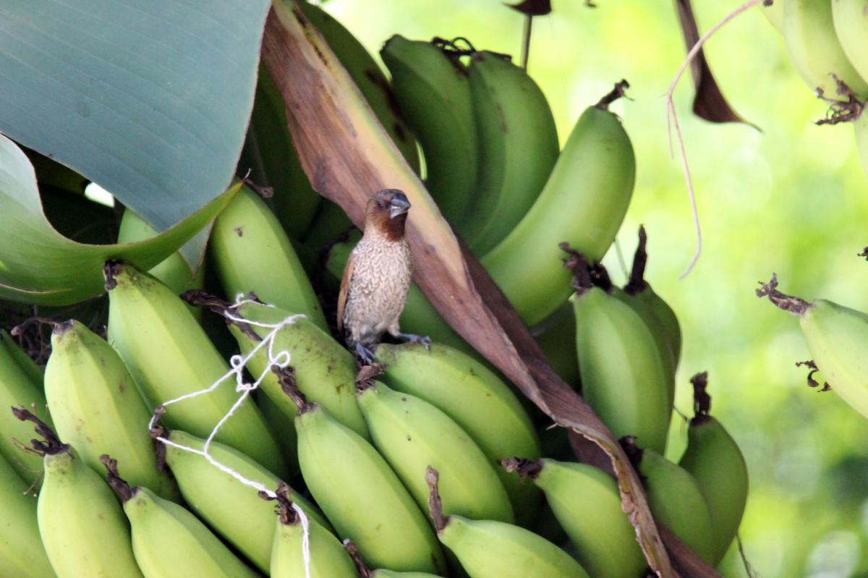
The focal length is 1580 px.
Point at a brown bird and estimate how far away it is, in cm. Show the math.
Position in the image: (377, 277)
Endpoints: (364, 360), (391, 188)
Apparent span = sqrt((391 - 364)^2 + (360 - 188)^2) = 174 px
Real span: about 9.5 cm
Distance = focal length * real span / apparent span = 1580 * 9.5 / 174 = 86.3 cm
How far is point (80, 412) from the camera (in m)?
0.759
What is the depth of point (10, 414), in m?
0.800
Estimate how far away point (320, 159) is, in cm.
84.2
